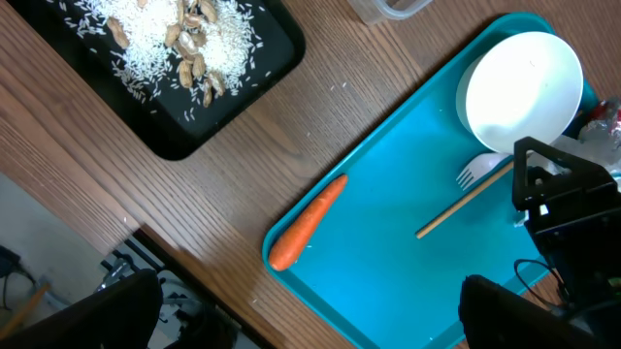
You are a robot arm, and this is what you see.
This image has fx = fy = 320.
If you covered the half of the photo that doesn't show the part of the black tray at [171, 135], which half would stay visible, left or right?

left

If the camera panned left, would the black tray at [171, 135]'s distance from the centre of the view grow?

no

